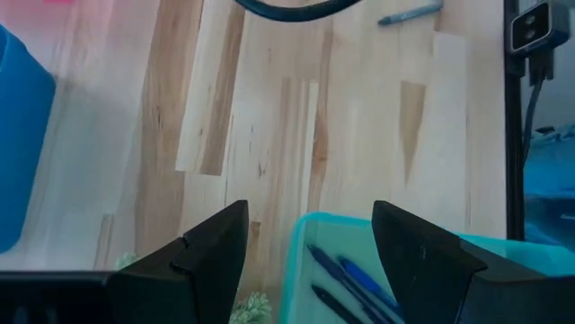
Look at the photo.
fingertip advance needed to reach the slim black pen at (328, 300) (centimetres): 12.3
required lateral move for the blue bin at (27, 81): left
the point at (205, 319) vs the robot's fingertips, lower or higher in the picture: lower
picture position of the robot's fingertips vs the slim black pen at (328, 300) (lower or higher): higher
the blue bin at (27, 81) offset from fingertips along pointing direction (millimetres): 146
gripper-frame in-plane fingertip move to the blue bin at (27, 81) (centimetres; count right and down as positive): (-22.4, -3.9)
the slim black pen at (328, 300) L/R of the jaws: right
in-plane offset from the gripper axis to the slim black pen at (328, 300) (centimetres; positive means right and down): (2.7, 16.4)
